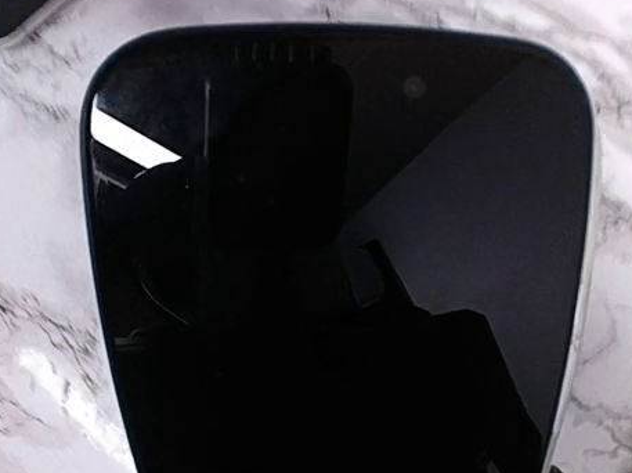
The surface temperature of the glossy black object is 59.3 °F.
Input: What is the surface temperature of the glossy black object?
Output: 59.3 °F
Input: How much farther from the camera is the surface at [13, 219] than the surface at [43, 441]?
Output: By about 0.023 m.
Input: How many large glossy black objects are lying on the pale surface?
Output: One
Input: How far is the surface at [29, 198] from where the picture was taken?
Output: 0.165 m.
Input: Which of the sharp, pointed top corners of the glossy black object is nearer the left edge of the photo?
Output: Neither is sharp; both top corners are rounded.
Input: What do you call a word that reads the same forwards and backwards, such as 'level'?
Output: A palindrome
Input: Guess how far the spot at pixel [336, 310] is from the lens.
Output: Estimated at 0.070 m.
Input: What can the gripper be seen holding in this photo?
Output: The gripper can't be seen holding anything.
